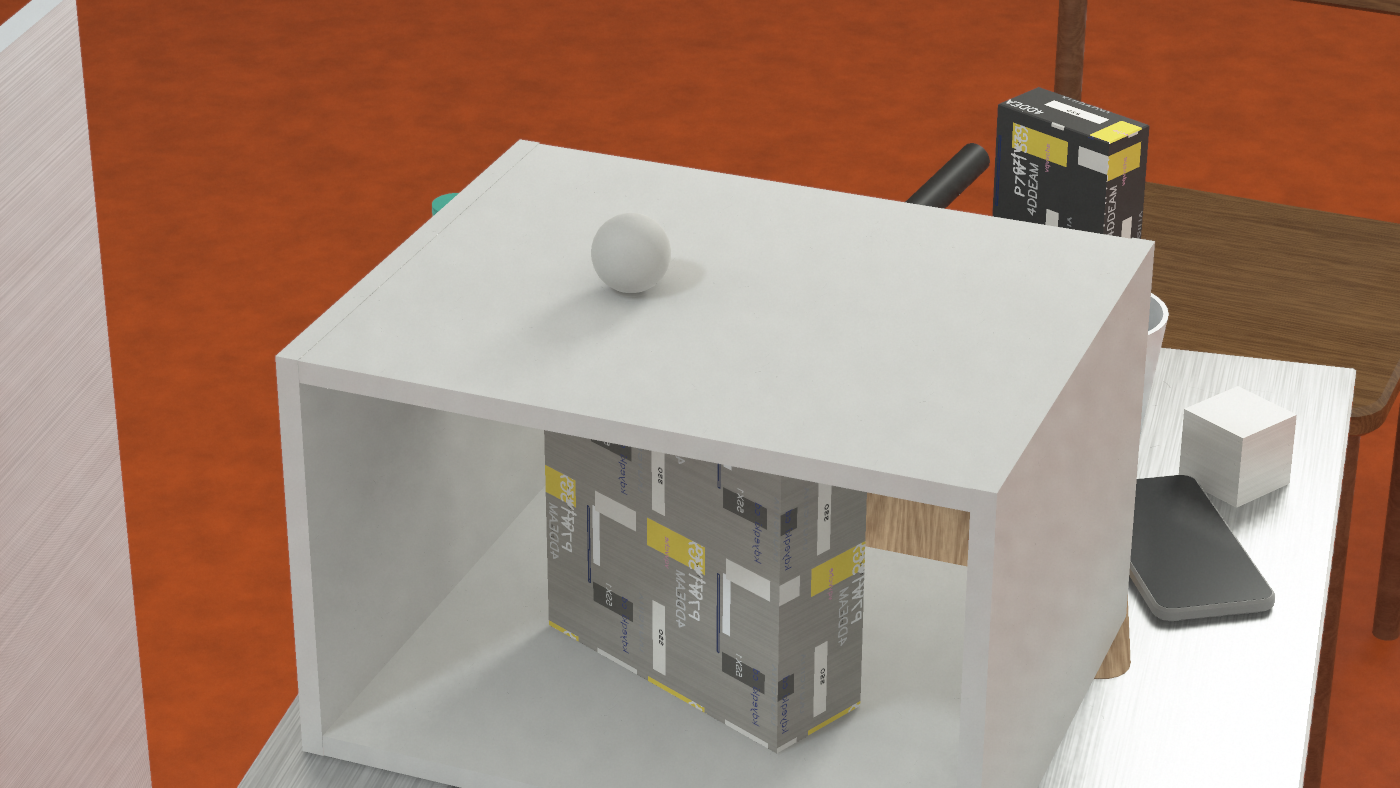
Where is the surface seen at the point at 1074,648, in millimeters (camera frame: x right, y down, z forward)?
(192, 130, 1600)

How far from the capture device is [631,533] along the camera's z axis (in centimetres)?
160.4

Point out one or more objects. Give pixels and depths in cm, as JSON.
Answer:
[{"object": "block", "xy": [1237, 446], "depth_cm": 180.9}, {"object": "phone", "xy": [1190, 555], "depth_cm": 176.0}]

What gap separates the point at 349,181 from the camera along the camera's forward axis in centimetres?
430.8

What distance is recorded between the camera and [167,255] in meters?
4.096

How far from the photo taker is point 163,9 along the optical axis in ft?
16.049

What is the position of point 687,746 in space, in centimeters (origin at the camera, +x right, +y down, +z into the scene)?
(-0.6, 17.9, 158.4)

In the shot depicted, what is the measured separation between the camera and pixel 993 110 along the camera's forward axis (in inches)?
178.59

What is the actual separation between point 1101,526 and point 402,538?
36.5 cm

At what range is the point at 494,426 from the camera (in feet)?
5.689

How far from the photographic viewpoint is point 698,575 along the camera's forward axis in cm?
157.5

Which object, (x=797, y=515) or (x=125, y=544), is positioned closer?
(x=797, y=515)

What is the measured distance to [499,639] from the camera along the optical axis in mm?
1673

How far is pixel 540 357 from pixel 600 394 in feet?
0.158

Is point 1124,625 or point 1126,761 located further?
point 1124,625

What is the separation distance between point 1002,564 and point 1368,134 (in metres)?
3.187

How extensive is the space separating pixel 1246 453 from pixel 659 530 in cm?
40.7

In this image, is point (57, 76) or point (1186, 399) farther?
point (57, 76)
